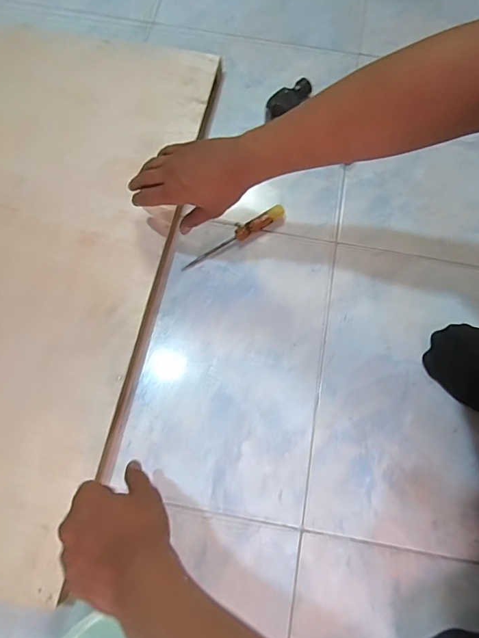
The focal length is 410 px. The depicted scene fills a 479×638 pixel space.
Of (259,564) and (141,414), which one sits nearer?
(259,564)

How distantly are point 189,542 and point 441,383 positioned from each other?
38.1 centimetres

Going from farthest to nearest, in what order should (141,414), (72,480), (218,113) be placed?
(218,113) > (141,414) > (72,480)

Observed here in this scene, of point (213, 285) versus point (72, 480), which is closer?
point (72, 480)

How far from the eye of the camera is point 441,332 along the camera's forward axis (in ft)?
1.855

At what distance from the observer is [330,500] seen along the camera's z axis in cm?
53.4

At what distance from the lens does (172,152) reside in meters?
0.496

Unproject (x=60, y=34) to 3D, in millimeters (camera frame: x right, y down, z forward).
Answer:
(-316, -505, 706)

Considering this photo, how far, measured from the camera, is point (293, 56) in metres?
0.709

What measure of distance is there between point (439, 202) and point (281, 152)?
375 mm

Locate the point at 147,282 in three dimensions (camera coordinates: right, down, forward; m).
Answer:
(-0.125, -0.051, 0.569)

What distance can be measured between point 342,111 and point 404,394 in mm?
384

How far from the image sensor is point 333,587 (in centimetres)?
50.7

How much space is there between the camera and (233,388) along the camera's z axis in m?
0.570

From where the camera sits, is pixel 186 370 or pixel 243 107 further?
pixel 243 107

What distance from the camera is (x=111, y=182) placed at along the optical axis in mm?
614

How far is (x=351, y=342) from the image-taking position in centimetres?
58.2

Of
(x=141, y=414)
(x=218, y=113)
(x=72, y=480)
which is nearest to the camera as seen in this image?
(x=72, y=480)

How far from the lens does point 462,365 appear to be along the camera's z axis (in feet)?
1.783

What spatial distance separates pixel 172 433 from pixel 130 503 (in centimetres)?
16.1

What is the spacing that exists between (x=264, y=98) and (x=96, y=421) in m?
0.578

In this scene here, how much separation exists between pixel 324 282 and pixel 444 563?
38.2cm

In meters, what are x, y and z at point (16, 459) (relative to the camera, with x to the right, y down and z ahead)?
(-0.258, 0.160, 0.509)
